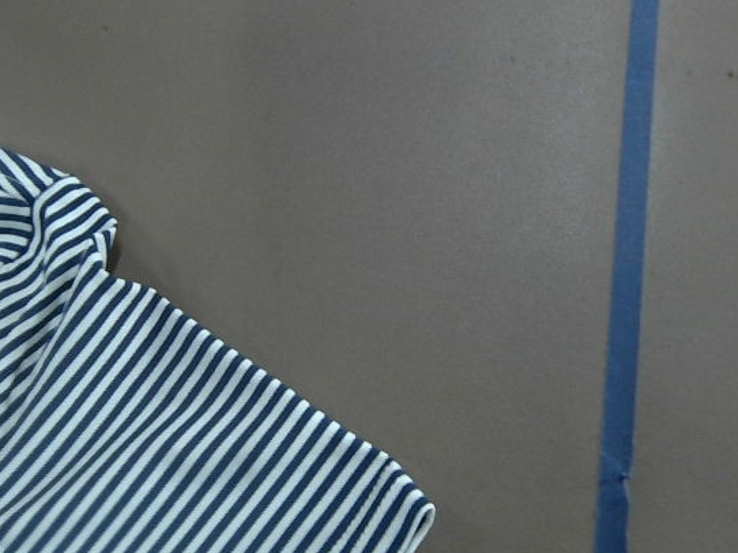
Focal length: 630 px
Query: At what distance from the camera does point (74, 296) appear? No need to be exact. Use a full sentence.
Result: The range from the camera to point (74, 296) is 9in.
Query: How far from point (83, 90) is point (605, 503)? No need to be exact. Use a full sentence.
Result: Measured in 3D, the distance from point (605, 503) to point (83, 90) is 10in.
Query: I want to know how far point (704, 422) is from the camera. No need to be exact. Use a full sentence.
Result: The camera sees point (704, 422) at a depth of 8in.
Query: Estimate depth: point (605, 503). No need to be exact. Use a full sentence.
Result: Point (605, 503) sits 8in from the camera.
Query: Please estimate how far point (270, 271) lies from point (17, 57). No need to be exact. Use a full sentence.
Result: The real-world distance between point (270, 271) and point (17, 57) is approximately 6in.
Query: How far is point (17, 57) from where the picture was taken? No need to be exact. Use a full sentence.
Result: Point (17, 57) has a depth from the camera of 10in.
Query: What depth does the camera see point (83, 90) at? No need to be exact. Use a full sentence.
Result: The z-distance from the camera to point (83, 90) is 10in.
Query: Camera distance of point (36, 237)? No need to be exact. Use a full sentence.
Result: Looking through the camera, point (36, 237) is about 9in away.
